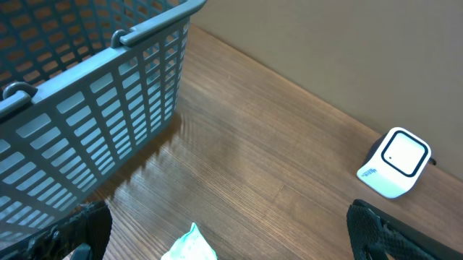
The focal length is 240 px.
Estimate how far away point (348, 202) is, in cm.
47.8
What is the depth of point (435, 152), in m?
0.55
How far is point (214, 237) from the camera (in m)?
0.40
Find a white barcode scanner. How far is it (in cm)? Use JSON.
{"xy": [399, 154], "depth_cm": 47.5}
